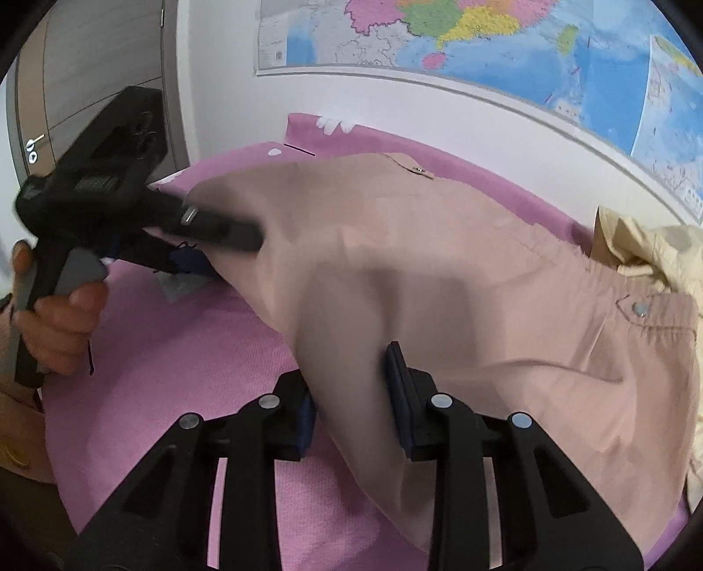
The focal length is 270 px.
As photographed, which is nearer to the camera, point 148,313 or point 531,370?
point 531,370

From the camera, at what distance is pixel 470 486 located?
43 millimetres

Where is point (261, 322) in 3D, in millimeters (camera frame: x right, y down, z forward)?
(-61, 23, 175)

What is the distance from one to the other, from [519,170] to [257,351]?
342 millimetres

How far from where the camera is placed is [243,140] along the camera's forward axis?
69.6 cm

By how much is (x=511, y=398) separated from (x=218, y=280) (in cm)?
21.8

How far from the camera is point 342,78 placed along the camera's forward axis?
370mm

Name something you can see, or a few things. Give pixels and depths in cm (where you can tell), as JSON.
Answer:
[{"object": "pink sheet", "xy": [176, 360], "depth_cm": 14.7}, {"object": "cream garment", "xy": [650, 246]}]

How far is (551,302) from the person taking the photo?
0.146 meters

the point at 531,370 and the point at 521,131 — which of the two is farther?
the point at 521,131

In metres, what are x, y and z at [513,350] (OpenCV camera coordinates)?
(0.091, 0.035, 0.131)

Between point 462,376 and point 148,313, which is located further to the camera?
point 148,313

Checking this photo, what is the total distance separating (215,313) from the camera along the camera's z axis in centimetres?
17.7

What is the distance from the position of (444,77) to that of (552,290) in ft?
0.990

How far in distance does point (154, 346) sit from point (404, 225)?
0.639 feet

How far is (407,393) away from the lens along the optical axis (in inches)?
3.21

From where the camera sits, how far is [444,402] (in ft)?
0.241

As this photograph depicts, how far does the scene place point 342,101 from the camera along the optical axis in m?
0.400
